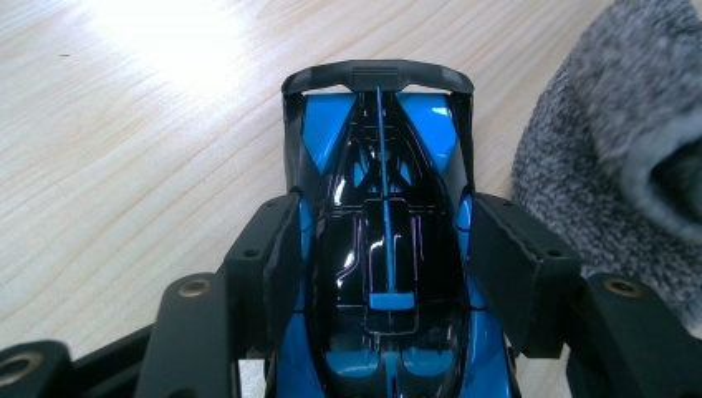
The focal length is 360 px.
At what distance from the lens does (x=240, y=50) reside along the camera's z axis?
0.611ft

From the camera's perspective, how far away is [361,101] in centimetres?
11.7

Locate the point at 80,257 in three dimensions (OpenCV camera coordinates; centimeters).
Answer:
(-10.0, 2.2, 13.2)

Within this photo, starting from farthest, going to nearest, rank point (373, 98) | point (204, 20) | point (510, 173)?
point (204, 20) → point (510, 173) → point (373, 98)

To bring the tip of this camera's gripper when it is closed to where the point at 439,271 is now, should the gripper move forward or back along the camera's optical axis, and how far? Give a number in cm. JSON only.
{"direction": "back", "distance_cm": 2.6}

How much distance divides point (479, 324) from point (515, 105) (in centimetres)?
12.3

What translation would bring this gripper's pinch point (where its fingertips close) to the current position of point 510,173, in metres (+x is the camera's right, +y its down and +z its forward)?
(0.058, -0.018, 0.039)

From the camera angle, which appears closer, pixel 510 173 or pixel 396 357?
pixel 396 357

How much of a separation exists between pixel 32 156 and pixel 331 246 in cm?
14.9

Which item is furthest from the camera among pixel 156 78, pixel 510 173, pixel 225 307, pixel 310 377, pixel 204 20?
pixel 204 20

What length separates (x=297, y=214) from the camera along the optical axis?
9.0 cm

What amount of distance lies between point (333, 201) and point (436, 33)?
0.143 meters

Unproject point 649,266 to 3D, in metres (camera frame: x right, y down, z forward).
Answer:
(0.088, 0.020, 0.105)

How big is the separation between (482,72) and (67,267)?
199mm

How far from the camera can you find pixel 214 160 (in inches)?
6.03

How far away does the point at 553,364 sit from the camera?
0.385 feet

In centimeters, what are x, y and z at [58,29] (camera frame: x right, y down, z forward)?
(-15.7, -9.1, 19.2)

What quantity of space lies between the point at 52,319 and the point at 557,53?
0.251 meters

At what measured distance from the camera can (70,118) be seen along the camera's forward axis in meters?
0.162

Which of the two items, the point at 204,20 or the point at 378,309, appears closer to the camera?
the point at 378,309

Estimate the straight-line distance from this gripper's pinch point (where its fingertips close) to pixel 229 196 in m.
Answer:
0.067

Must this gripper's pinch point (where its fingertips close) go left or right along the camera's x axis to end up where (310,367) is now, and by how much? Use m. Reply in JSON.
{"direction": "left", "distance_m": 0.019}

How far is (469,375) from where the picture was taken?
8.1cm

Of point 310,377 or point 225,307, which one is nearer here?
point 225,307

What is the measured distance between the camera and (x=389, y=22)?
0.199m

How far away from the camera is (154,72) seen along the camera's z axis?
0.582ft

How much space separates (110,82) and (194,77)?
0.133 feet
